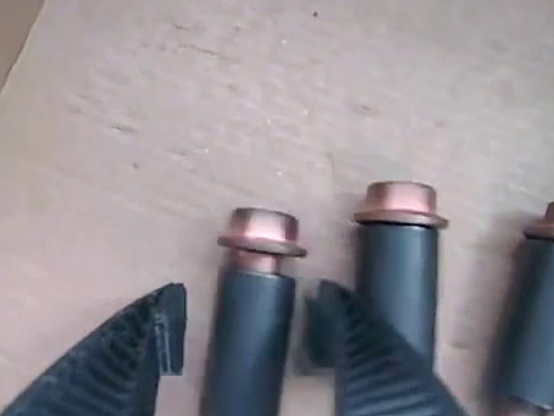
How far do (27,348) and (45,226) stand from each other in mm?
33

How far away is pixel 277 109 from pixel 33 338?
9.2 cm

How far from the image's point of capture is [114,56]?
6.23 inches

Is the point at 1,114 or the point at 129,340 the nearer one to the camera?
the point at 129,340

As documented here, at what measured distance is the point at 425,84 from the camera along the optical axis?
153 mm

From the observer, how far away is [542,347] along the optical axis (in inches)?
5.03

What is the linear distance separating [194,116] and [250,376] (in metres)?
0.07

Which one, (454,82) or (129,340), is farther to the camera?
(454,82)

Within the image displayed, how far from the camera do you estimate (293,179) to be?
0.499 feet

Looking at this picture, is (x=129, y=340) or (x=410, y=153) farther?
(x=410, y=153)

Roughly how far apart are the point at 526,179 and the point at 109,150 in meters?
0.11

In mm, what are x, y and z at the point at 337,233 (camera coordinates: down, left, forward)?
(7, -16, 150)

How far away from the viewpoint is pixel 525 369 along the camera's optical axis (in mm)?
129

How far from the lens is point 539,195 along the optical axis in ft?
0.49

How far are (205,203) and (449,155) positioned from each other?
0.07m

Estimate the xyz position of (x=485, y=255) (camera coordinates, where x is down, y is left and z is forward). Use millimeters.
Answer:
(12, -53, 147)

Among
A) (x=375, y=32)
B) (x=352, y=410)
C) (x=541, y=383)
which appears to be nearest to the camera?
(x=352, y=410)

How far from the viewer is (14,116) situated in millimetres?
157

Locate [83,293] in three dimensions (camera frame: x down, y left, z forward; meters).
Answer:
(0.023, 0.053, 0.151)

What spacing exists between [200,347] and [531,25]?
124mm

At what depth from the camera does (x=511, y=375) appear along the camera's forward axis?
13.1cm

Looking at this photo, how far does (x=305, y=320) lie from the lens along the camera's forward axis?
146 millimetres

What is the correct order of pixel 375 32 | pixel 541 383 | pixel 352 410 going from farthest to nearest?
pixel 375 32
pixel 541 383
pixel 352 410
